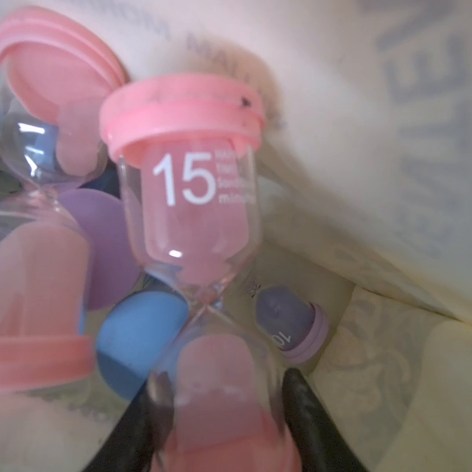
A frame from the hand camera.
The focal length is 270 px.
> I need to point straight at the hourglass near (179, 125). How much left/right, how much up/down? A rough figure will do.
Left by 0.01 metres / up by 0.08 metres.
